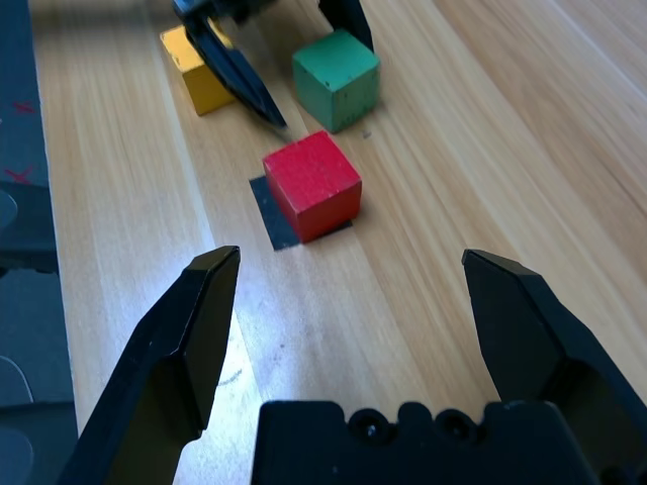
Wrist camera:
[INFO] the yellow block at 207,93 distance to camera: 268 mm
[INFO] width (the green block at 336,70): 57 mm
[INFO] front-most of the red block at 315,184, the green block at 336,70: the red block
